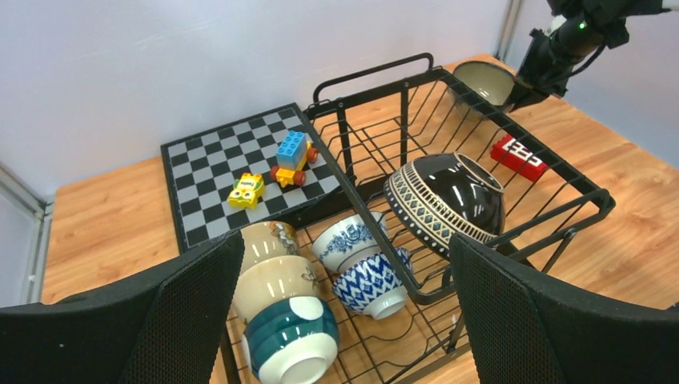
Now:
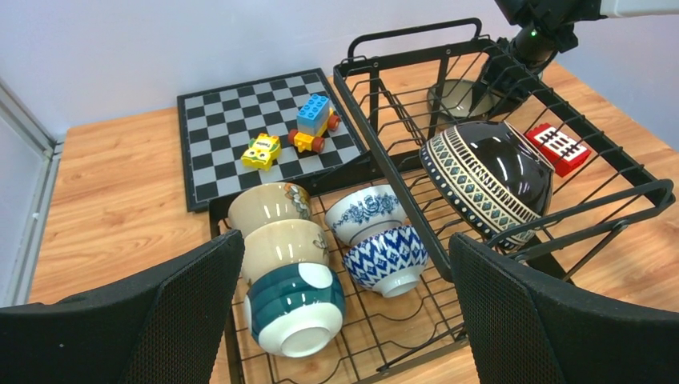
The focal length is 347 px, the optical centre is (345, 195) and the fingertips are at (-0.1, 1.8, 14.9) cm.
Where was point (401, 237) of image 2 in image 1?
[383, 261]
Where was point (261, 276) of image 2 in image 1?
[255, 314]
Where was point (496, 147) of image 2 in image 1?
[449, 178]
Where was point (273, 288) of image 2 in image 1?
[268, 325]
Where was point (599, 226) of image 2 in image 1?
[553, 235]
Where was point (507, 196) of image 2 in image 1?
[461, 222]
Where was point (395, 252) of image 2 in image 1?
[379, 276]
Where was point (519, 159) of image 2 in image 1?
[471, 185]
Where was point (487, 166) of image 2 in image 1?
[442, 196]
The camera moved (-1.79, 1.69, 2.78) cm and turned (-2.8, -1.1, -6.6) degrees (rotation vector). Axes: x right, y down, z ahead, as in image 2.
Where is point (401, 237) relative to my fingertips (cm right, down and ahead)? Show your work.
Match in image 1: (383, 261)
Lens distortion: small
With the camera's turn undone = (383, 261) rotated by (2.8, 1.1, 6.6) degrees = (383, 248)
Disparity in x = 383 - 401 = -18 px
Pixels from centre = 383 - 345 = 38 px
Depth = (focal length * move right - pixels from centre * move ahead) / disparity = (347 * (-1.79) - 38 * 2.78) / (-18) = (-621.13 - 105.64) / (-18) = -726.77 / (-18) = 40.4 cm
Right of the camera = (x - centre x) * depth / focal length = (401 - 345) * 40.4 / 347 = 6.5 cm
Down from the camera = (y - centre y) * depth / focal length = (237 - 195) * 40.4 / 347 = 4.9 cm
From the fingertips = (right, down, depth) - fingertips = (6.5, 4.9, 40.4) - (-0.1, 1.8, 14.9) = (6.6, 3.1, 25.5) cm
Between the fingers? no
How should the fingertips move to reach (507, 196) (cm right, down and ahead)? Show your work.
Match in image 1: (461, 222)
Lens distortion: small
With the camera's turn undone = (461, 222) rotated by (2.8, 1.1, 6.6) degrees = (465, 219)
Disparity in x = 465 - 507 = -42 px
Pixels from centre = 465 - 345 = 120 px
Depth = (focal length * move right - pixels from centre * move ahead) / disparity = (347 * (-1.79) - 120 * 2.78) / (-42) = (-621.13 - 333.6) / (-42) = -954.73 / (-42) = 22.7 cm
Right of the camera = (x - centre x) * depth / focal length = (507 - 345) * 22.7 / 347 = 10.6 cm
Down from the camera = (y - centre y) * depth / focal length = (196 - 195) * 22.7 / 347 = 0.1 cm
From the fingertips = (right, down, depth) - fingertips = (10.6, 0.1, 22.7) - (-0.1, 1.8, 14.9) = (10.7, -1.7, 7.8) cm
Between the fingers? no
